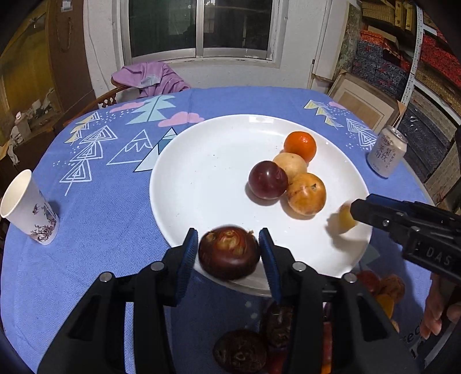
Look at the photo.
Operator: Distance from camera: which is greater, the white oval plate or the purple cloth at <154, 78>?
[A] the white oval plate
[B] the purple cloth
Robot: B
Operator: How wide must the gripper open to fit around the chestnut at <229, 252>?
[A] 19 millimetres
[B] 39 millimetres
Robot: B
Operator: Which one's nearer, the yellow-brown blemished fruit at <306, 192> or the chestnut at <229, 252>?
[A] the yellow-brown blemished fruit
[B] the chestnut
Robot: B
